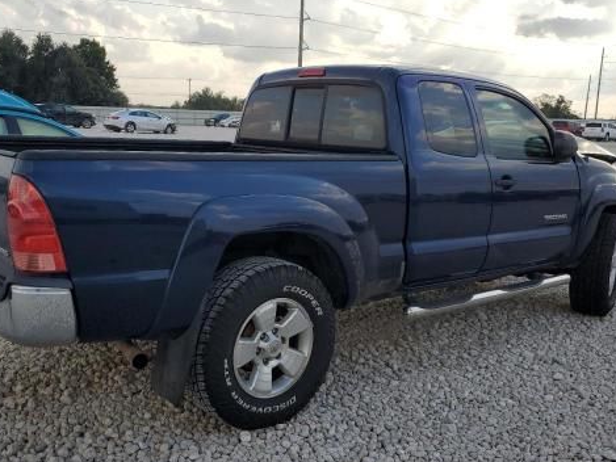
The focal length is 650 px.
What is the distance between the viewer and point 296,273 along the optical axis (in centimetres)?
325

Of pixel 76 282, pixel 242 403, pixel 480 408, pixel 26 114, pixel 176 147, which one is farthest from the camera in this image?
pixel 26 114

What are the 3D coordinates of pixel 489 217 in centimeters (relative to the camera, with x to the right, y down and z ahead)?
(120, -9, 436)

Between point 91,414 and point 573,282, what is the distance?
3.96 m

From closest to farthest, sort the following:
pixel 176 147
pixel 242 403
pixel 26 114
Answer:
1. pixel 242 403
2. pixel 176 147
3. pixel 26 114

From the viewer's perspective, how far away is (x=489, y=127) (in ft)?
14.7

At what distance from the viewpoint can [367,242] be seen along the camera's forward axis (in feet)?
11.9

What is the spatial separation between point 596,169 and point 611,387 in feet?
6.48

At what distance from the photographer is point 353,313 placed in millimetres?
5281

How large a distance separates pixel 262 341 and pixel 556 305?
3613mm

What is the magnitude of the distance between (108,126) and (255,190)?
111 feet

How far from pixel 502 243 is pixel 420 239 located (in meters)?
0.85

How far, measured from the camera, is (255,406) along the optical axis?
10.5 ft

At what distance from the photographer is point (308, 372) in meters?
3.38

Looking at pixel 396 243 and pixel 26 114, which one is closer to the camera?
pixel 396 243

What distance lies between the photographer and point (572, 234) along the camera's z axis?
5105 mm

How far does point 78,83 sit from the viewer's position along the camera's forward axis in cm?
6143

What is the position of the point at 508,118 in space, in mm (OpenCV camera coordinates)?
(1420, -794, 4686)

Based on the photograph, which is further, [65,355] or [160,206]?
[65,355]

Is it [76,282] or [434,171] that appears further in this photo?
[434,171]

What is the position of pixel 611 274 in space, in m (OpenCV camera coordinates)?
(2.50, 0.37, 5.47)

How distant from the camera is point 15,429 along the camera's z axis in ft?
10.4

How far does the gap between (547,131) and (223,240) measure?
3.01 meters
